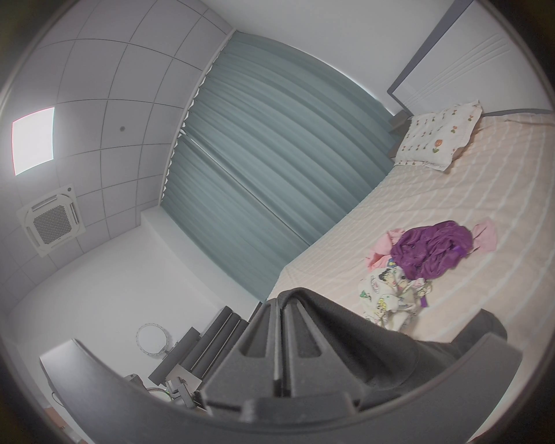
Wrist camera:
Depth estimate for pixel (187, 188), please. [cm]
221.8 centimetres

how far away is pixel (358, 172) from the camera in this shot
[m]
1.398 metres

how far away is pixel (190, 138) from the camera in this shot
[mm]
1853 millimetres

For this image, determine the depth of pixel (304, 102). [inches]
50.8 inches

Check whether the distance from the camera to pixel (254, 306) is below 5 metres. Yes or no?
Yes

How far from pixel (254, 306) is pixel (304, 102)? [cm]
314.5 centimetres

